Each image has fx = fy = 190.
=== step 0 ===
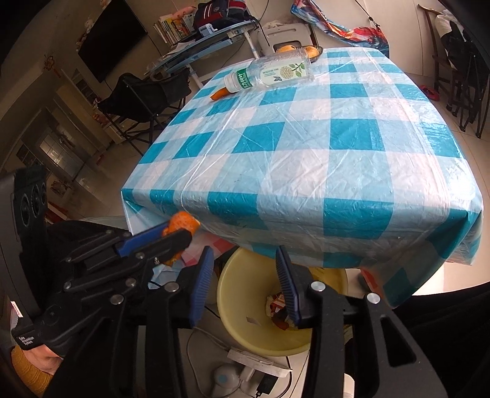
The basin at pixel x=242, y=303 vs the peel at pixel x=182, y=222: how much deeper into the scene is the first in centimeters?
The basin at pixel x=242, y=303 is 19.7 cm farther back.

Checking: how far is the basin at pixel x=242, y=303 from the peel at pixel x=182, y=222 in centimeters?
27.4 cm or so.

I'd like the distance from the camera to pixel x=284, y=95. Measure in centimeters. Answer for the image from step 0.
Roughly 25.3 cm from the viewpoint.

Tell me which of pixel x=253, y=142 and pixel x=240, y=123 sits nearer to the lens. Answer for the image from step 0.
It's pixel x=253, y=142.

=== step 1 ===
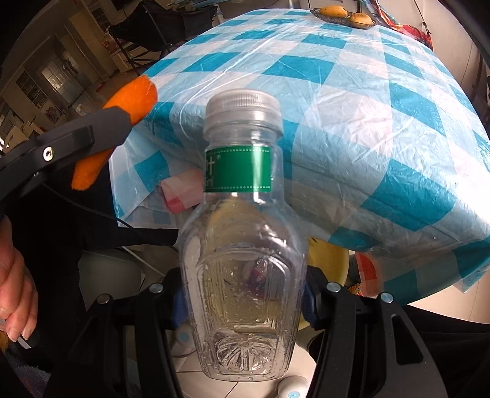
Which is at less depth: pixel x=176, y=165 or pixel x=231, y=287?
Pixel x=231, y=287 is closest.

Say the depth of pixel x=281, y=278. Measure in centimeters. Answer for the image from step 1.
Depth: 7.2 cm.

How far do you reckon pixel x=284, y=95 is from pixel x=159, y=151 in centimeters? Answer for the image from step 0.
Best guess: 23.6 cm.

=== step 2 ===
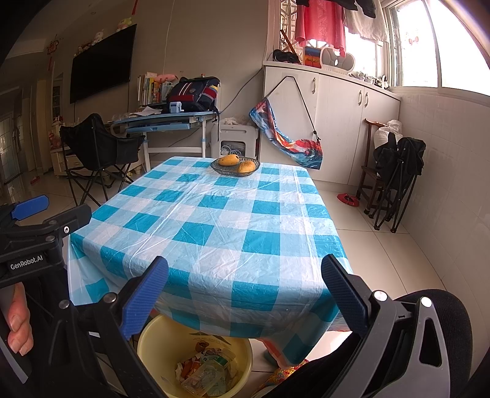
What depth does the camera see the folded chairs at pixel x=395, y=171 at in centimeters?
I'd say 86.0 cm.

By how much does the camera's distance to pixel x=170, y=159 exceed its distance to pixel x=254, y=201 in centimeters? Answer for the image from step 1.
19.5 cm more distance.

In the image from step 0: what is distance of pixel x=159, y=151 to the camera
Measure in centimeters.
Maybe 30.8 cm.

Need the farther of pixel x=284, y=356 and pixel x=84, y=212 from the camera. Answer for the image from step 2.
Pixel x=284, y=356, I'd say.

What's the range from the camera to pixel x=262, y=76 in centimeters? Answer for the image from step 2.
Close to 131.4 cm.

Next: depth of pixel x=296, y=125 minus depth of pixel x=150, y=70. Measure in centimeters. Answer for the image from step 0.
Estimated -79.6 cm.

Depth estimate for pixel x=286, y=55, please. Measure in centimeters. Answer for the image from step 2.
123.3 cm, roughly.

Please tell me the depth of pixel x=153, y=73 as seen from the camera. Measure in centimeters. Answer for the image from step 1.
20.2 cm or so.

